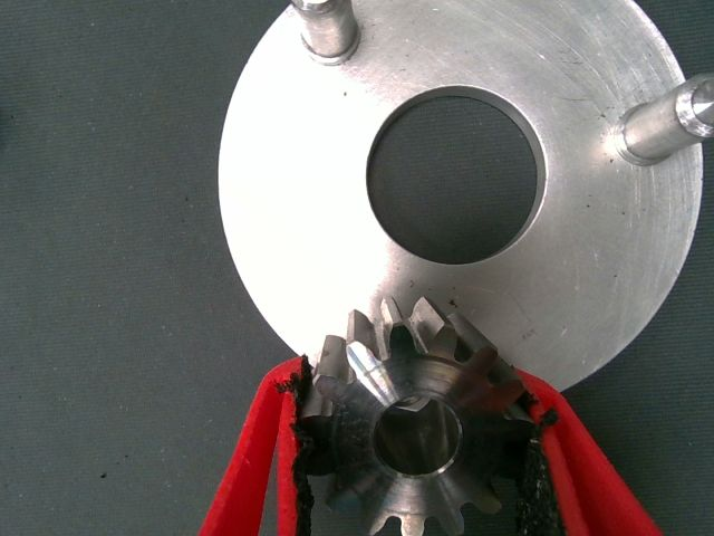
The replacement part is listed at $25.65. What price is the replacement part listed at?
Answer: The replacement part is listed at $25.65.
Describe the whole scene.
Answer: Red gripper fingers with black, rough-edged pads hold a toothed metal gear with a hole through its center. Beyond it, a round silver plate with a large central hole and upright metal posts lies on a dark, finely textured surface.
Which object, the point at (418, 431) or the spot at pixel (56, 240), has more distance to the camera?
Answer: the spot at pixel (56, 240)
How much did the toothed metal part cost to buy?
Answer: The photo can't show that.
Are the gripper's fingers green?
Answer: No, they're red.
